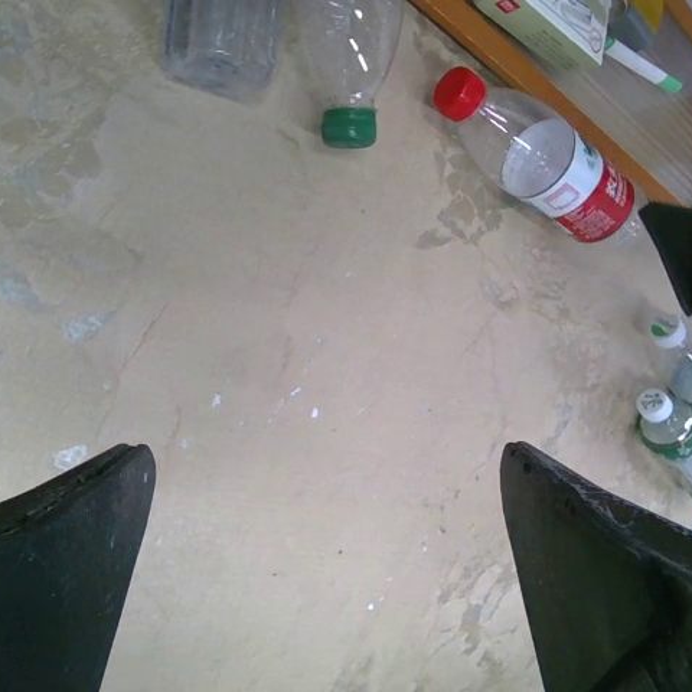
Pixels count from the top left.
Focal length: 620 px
what sideways move puts the gripper in line with the red-labelled bottle? Give it in mm. 126 millimeters to the right
How far in front of the end effector tip, along its axis, is the red-labelled bottle? Give it in mm. approximately 307 millimeters
